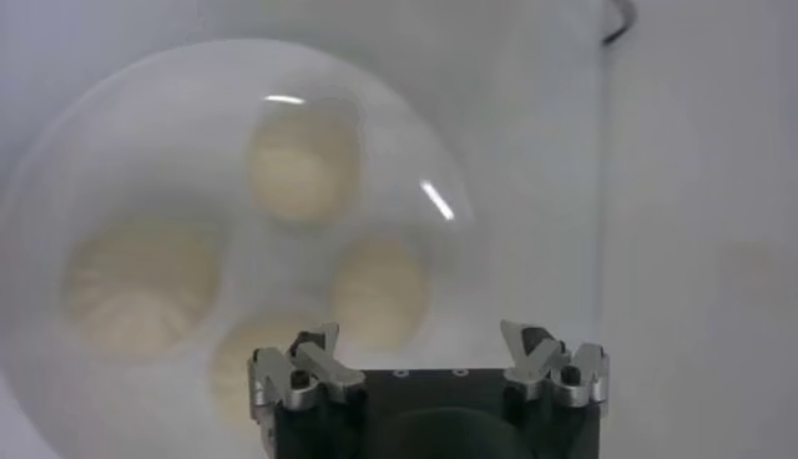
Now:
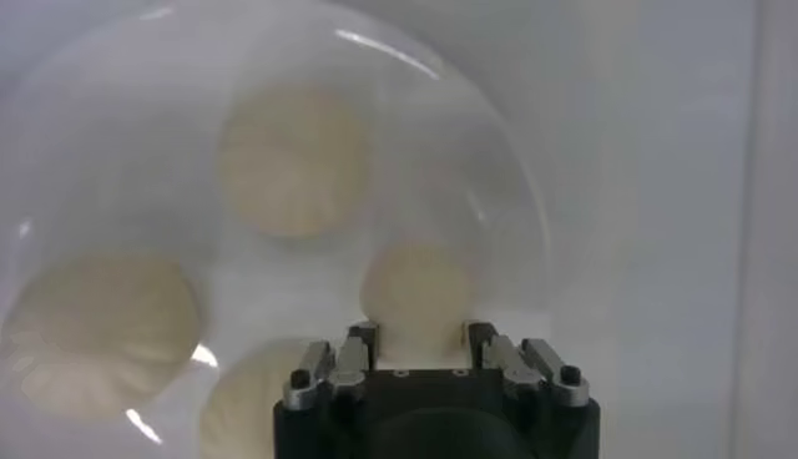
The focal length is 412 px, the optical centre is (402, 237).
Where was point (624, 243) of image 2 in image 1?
[509, 254]
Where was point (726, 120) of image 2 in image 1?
[568, 178]
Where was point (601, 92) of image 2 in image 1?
[495, 151]
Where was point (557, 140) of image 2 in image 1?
[468, 179]
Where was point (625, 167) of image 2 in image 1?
[509, 202]
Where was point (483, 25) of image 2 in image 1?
[423, 97]
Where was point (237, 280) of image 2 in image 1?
[241, 257]
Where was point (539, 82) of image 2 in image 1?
[457, 139]
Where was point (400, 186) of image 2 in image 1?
[366, 198]
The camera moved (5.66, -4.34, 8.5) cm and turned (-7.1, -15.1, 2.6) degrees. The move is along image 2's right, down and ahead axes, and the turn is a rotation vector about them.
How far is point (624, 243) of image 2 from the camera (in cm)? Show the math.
Match in image 1: (509, 254)
Lens distortion: small
With the camera's turn undone = (509, 254) rotated by (7.1, 15.1, -2.6) degrees = (637, 193)
Parallax in y = 193 − 243 = -50 px
Pixels from centre = 193 − 237 = -44 px
Depth = (focal length × move down − pixels from centre × move ahead) ÷ parallax = (412 × (-4.34) − (-44) × 8.5) ÷ (-50) = (-1788.08 − (-374)) ÷ (-50) = -1414.08 ÷ (-50) = 28.3 cm
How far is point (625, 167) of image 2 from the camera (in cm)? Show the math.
Match in image 1: (509, 202)
Lens distortion: small
With the camera's turn undone = (509, 202) rotated by (7.1, 15.1, -2.6) degrees = (637, 134)
Parallax in y = 134 − 167 = -33 px
Pixels from centre = 134 − 237 = -103 px
Depth = (focal length × move down − pixels from centre × move ahead) ÷ parallax = (412 × (-4.34) − (-103) × 8.5) ÷ (-33) = (-1788.08 − (-875.5)) ÷ (-33) = -912.58 ÷ (-33) = 27.7 cm
